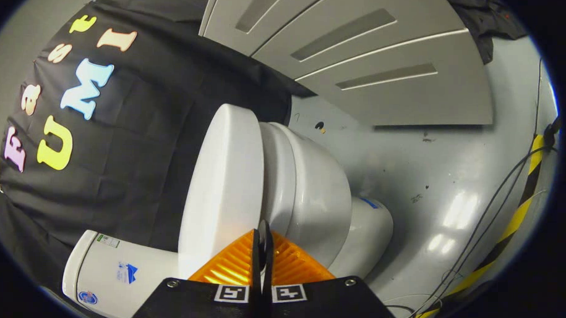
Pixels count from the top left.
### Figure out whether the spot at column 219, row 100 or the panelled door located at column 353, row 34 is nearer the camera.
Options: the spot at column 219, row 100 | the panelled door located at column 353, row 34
the panelled door located at column 353, row 34

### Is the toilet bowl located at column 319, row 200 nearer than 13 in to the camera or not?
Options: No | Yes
Yes

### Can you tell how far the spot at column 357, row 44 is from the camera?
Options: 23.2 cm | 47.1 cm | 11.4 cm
23.2 cm

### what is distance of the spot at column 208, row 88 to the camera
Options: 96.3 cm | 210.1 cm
96.3 cm

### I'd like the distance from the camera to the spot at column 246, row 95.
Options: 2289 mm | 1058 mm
1058 mm

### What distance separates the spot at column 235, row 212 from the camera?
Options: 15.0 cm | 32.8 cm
15.0 cm

